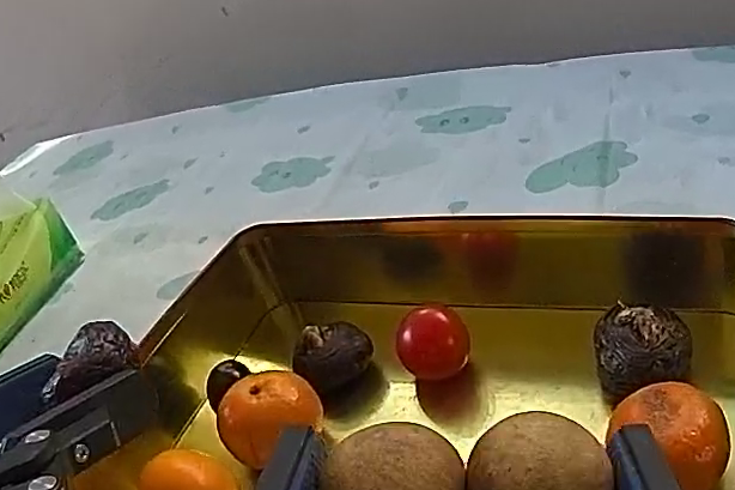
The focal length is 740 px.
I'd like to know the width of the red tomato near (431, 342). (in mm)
around 29 millimeters
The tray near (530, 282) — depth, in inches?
around 12.4 inches
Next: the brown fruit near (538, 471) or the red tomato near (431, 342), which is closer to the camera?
the brown fruit
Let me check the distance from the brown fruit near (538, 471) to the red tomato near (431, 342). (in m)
around 0.188 meters
